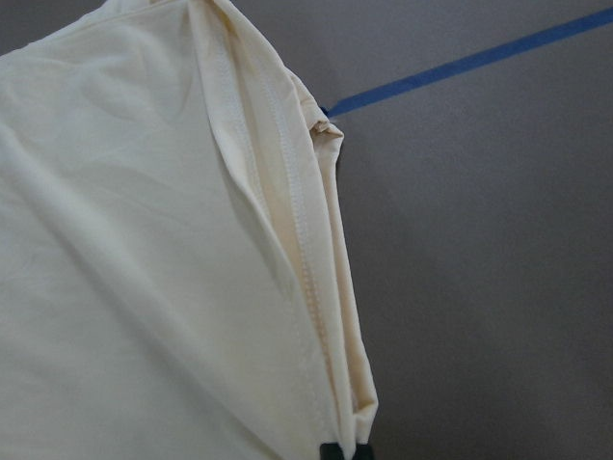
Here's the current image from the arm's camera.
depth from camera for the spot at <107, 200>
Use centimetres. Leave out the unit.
28.6
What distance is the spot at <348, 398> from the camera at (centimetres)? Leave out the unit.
18.4
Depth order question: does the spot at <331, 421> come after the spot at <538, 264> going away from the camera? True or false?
False
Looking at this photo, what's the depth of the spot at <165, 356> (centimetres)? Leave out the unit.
24.1
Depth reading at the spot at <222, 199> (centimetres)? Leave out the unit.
26.4
